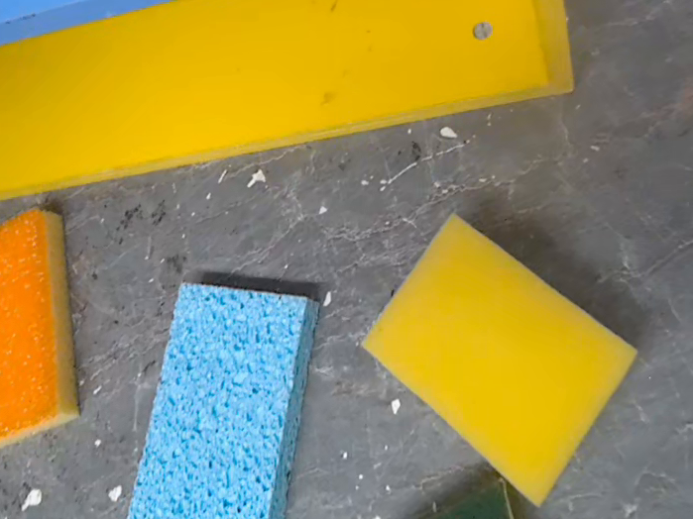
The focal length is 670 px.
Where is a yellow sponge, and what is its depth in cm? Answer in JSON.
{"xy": [479, 336], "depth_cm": 28.5}
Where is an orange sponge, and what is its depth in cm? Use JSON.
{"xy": [10, 394], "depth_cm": 35.5}
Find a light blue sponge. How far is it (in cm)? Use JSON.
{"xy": [215, 468], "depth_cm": 31.8}
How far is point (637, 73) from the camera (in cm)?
33.1
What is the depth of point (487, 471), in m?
0.298
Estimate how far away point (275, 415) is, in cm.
31.7
